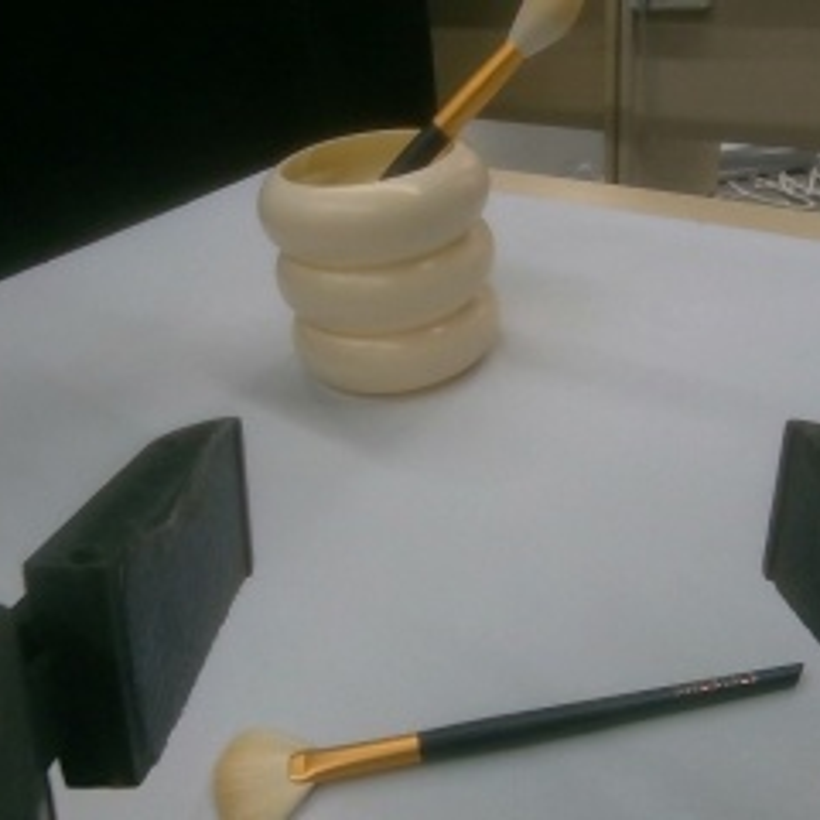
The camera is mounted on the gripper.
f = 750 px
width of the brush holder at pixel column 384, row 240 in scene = 96 mm
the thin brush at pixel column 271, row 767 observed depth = 197 mm
